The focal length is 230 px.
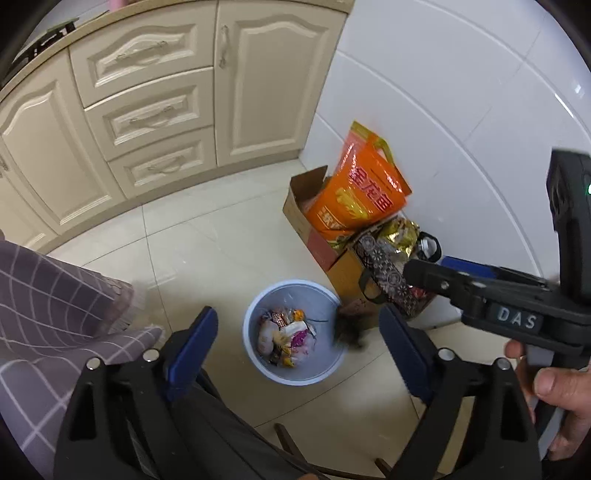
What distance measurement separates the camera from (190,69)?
0.432 metres

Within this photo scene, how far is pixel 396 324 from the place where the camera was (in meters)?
0.088

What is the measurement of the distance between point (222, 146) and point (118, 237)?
0.551 meters

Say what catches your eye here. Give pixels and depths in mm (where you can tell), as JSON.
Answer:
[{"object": "checked cloth", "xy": [48, 295]}, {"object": "pale blue trash bin", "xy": [254, 355], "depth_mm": 470}, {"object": "orange bag", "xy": [362, 195], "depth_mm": 663}, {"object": "patterned tote", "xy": [392, 273], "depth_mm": 546}, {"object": "cardboard box", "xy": [298, 213], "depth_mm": 805}]

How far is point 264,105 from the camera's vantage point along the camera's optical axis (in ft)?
2.244

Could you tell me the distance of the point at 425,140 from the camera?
0.494 meters

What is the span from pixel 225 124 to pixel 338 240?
0.569 m

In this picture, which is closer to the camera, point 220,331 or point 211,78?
point 211,78

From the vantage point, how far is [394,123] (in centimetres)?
55.1

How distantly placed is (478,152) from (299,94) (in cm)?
63.0

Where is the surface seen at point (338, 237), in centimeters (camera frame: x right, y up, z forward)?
(14.1, 3.0, 76.7)

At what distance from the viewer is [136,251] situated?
0.700 meters

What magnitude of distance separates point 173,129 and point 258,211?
1.502 ft

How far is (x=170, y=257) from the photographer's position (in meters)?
0.728

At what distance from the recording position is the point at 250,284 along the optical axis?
763 millimetres

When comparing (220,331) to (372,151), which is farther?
(220,331)

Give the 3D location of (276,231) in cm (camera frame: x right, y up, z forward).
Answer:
(-8.2, 5.5, 87.3)
